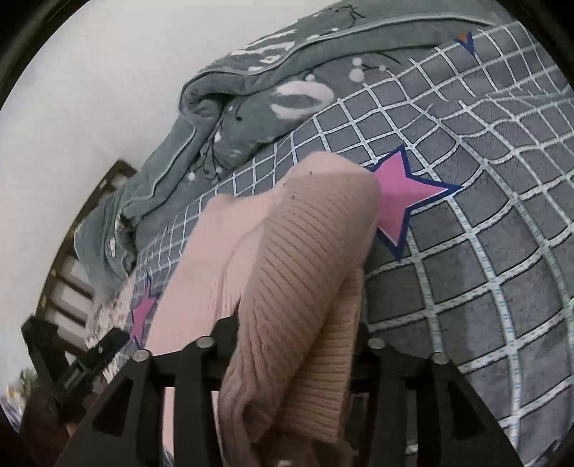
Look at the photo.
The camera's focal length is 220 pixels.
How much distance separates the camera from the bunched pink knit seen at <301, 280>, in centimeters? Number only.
8.1

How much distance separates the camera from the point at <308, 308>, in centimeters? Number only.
7.9

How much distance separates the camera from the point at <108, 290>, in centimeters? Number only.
61.0

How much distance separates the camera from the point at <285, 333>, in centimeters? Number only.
7.4

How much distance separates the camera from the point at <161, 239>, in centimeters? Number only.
42.4

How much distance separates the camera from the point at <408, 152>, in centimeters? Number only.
18.2

